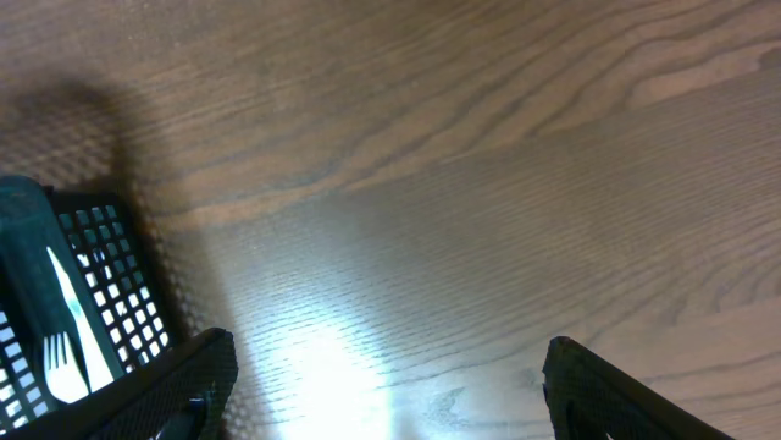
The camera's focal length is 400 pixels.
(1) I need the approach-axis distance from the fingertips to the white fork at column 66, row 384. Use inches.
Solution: 5.8
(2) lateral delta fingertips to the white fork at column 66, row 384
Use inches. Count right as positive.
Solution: -9.7
